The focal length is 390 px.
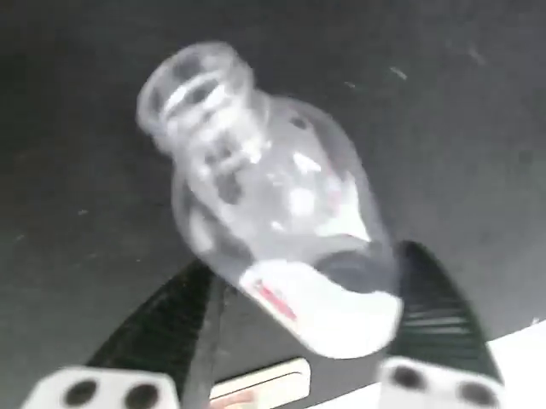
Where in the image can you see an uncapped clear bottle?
(256, 170)

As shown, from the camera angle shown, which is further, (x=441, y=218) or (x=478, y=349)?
(x=441, y=218)

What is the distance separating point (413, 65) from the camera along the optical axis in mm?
113

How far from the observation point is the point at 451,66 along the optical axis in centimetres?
11.6

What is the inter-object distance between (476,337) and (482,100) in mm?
80

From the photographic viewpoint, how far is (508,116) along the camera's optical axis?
140mm

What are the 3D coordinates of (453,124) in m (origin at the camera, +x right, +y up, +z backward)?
(0.064, 0.027, -0.134)

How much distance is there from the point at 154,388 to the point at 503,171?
16.4 cm

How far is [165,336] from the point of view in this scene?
0.092m

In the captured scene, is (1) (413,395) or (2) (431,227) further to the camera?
(2) (431,227)

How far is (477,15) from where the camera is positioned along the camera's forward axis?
107 mm

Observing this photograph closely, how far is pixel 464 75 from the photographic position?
0.119 metres

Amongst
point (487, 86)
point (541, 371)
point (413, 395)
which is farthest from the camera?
point (541, 371)

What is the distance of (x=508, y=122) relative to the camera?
143mm

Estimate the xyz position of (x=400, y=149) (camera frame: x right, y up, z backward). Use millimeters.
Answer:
(47, 18, -137)

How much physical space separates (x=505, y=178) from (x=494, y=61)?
0.076 m

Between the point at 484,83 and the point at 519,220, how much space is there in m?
0.122

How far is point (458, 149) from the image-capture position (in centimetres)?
14.6
